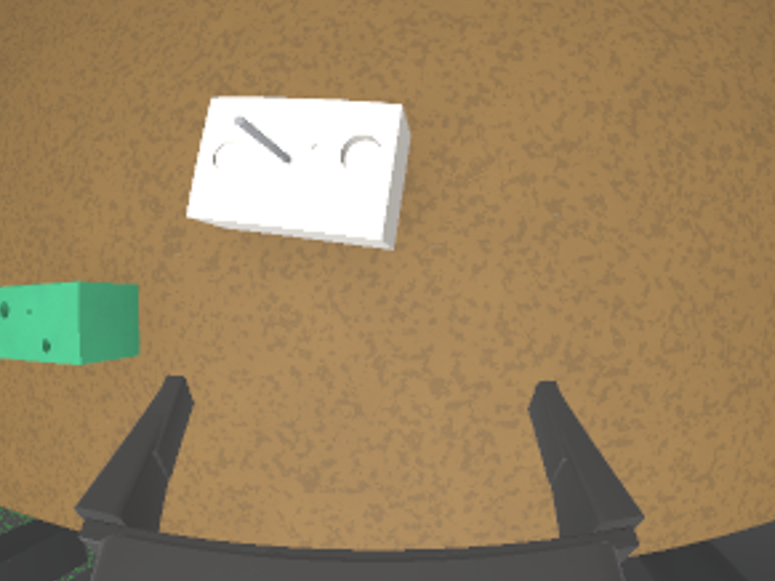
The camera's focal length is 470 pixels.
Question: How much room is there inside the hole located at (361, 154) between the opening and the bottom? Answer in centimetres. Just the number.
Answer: 1.1

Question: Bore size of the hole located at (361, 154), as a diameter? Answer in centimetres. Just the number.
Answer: 2.5

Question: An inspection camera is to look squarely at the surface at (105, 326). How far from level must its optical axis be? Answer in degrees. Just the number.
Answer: 0

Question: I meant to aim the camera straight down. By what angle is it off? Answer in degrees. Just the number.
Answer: 8

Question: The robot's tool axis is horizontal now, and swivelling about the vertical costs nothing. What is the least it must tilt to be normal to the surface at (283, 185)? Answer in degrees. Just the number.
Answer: 90

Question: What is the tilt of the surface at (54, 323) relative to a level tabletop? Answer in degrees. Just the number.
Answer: 0

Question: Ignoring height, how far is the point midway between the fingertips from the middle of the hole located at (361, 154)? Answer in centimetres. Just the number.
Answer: 11.6

